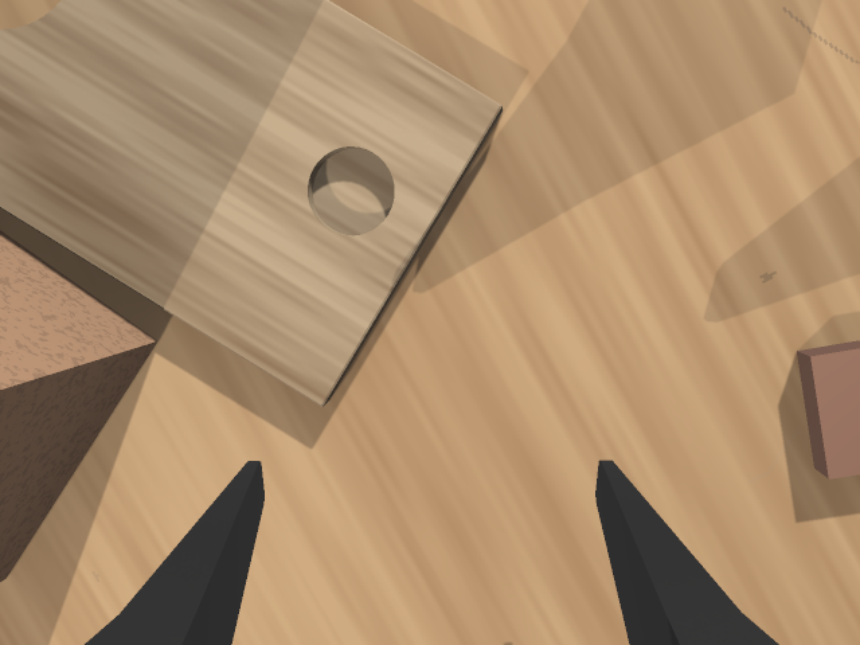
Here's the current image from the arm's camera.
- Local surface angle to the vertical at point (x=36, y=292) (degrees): 0
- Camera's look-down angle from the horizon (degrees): 82
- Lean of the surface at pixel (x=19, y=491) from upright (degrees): 0
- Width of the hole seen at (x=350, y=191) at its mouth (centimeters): 2
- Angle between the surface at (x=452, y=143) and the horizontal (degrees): 0
